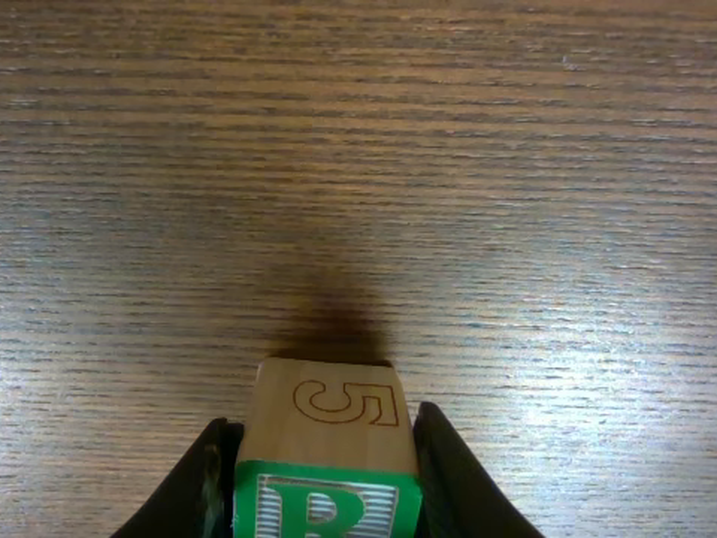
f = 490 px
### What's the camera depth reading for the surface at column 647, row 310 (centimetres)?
10.6 centimetres

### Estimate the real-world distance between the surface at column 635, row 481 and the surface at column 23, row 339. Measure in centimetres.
14.7 centimetres

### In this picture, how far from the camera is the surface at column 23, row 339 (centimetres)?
9.8 centimetres

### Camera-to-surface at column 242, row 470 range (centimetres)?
7.5 centimetres

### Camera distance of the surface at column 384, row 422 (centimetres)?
8.8 centimetres

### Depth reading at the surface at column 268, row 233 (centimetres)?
9.4 centimetres

